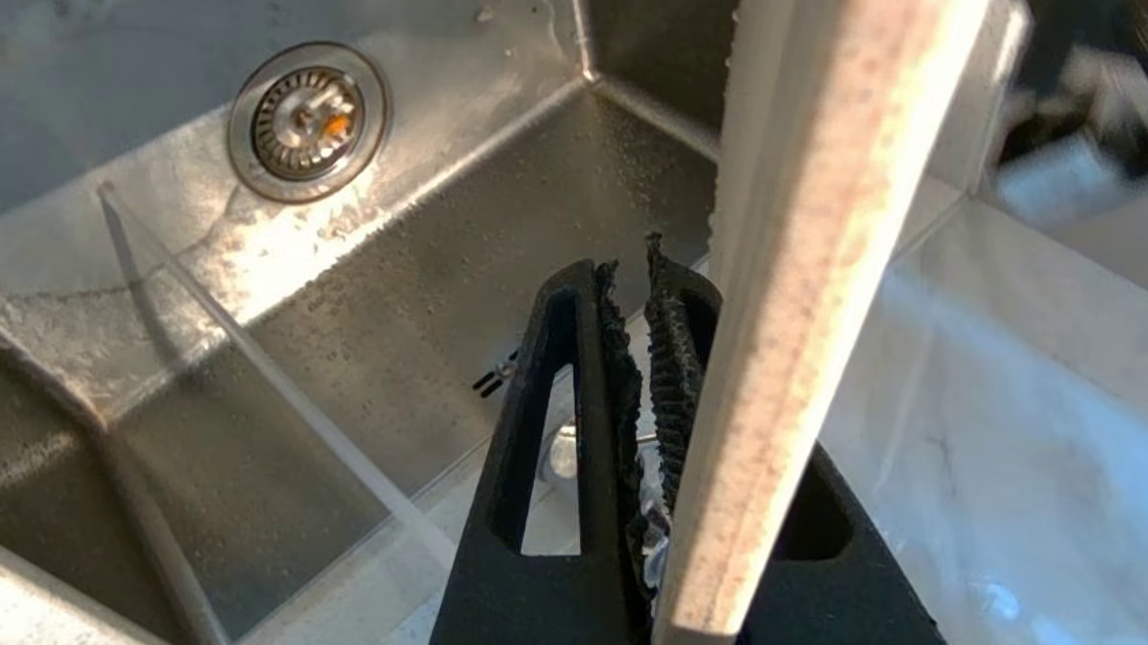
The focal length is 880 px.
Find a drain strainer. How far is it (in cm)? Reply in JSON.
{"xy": [308, 121], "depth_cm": 60.1}
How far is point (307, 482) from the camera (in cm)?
57.8
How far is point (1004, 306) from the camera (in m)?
0.742
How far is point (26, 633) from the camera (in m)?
0.388
